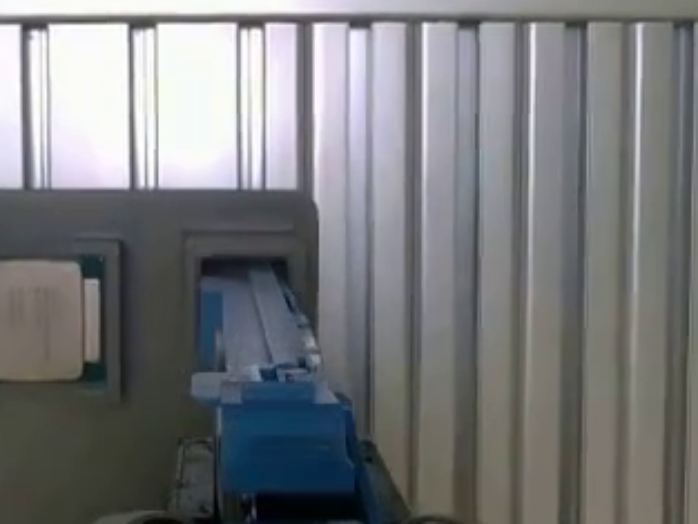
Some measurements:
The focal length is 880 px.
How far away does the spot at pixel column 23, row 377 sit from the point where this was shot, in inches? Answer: Around 11.5 in.
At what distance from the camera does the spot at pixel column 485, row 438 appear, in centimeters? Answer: Around 34.5 cm.
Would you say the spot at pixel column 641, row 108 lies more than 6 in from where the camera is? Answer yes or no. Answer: Yes.
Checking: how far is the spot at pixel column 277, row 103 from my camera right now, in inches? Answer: Around 12.5 in.
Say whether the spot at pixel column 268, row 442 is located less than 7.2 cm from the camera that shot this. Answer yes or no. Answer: No.
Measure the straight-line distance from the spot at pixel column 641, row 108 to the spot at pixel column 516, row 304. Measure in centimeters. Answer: Around 8.6 cm.
